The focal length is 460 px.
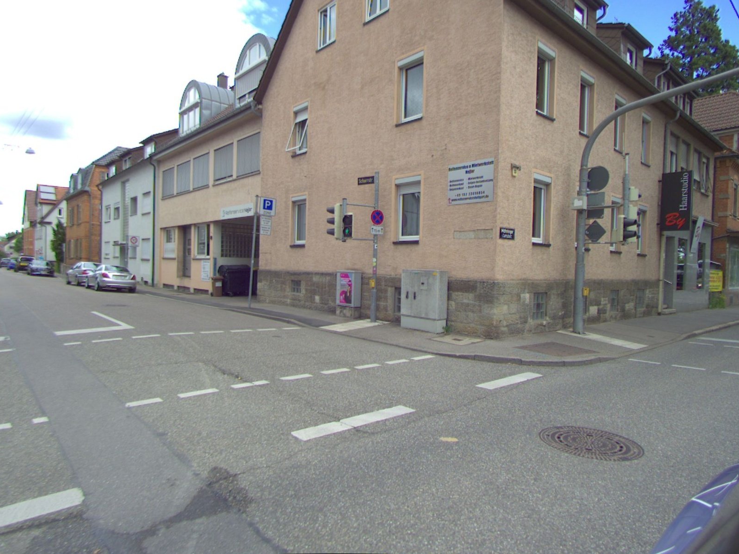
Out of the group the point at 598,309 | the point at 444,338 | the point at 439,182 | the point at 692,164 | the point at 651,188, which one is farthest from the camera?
the point at 692,164

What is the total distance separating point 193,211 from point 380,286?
13999 mm

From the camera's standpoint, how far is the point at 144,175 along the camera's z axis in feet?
91.2

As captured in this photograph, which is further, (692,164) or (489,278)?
(692,164)

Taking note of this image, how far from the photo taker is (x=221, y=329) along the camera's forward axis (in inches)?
400

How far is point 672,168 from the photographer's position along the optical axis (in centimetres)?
1800

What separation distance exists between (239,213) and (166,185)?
9.26m

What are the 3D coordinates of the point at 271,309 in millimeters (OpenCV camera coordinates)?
(-3131, 997, 14476)

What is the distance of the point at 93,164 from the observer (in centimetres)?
4075

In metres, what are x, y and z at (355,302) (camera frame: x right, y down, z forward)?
(-0.41, 0.69, 12.84)

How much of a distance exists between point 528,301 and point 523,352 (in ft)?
8.49

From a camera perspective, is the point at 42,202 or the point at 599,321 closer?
the point at 599,321

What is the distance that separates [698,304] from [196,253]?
23.4m

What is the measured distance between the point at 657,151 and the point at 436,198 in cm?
1038

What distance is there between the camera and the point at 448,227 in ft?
35.9

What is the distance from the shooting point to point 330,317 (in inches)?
501

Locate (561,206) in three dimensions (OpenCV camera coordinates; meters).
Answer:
(4.82, -1.73, 11.92)

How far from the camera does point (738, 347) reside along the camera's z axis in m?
10.9

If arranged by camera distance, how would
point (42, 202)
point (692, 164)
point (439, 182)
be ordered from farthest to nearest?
point (42, 202) → point (692, 164) → point (439, 182)

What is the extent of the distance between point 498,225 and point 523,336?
2441 millimetres

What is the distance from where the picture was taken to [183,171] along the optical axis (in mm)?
23599

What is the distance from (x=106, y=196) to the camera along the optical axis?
115ft

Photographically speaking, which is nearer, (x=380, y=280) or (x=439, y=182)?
(x=439, y=182)
